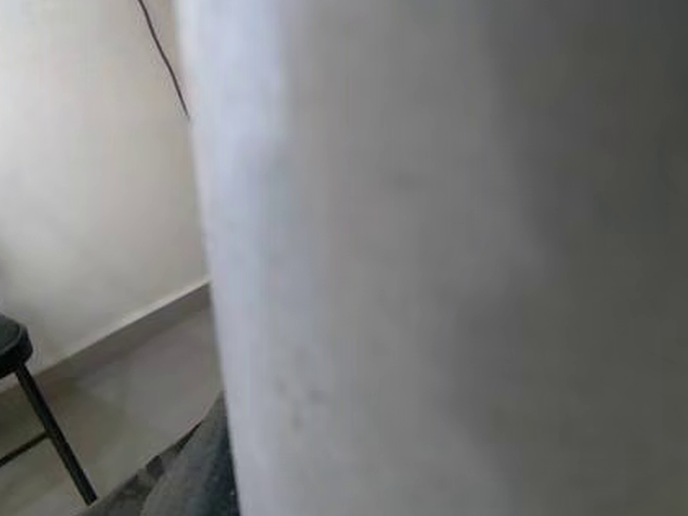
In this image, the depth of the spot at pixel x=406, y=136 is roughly two inches.
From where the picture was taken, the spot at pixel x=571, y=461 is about two inches away.
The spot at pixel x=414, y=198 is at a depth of two inches.
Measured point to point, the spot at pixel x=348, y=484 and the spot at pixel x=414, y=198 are one inch apart.
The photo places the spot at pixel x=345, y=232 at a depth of two inches.
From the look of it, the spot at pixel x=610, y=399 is two inches from the camera.
